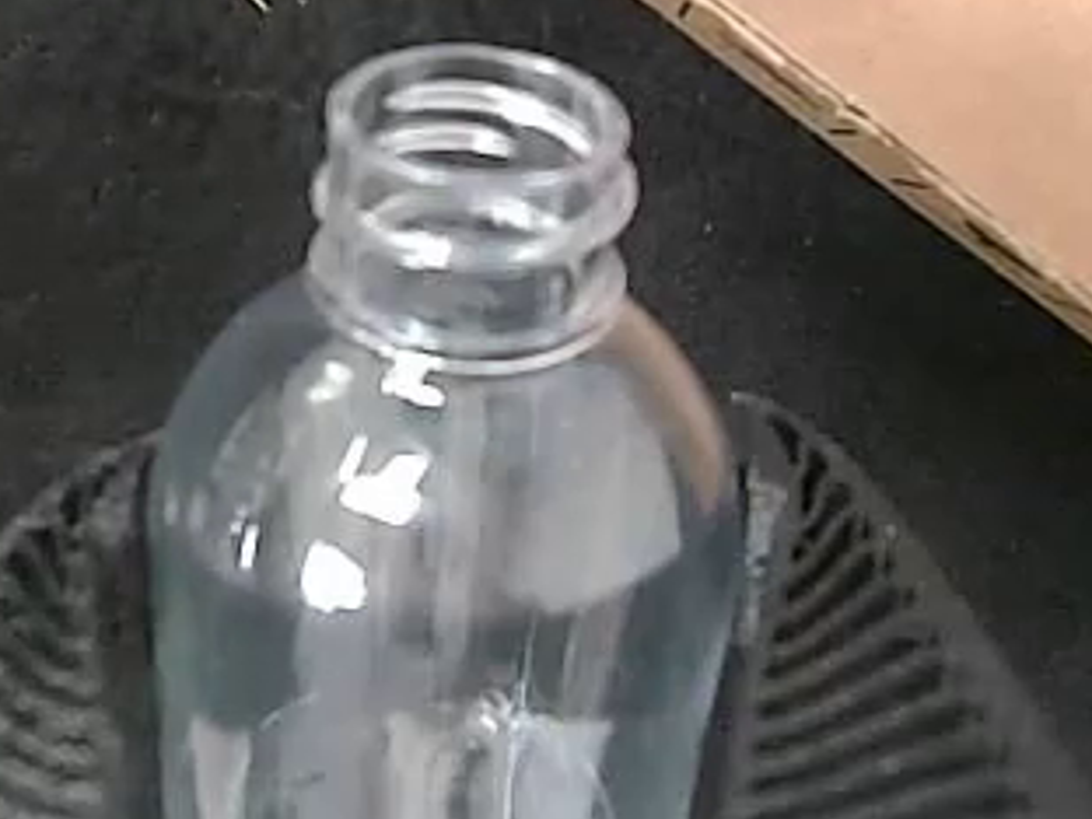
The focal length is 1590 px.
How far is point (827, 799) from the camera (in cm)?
9.2
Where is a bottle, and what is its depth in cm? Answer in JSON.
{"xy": [449, 495], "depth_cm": 10.8}
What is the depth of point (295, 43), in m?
0.207
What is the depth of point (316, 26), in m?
0.207
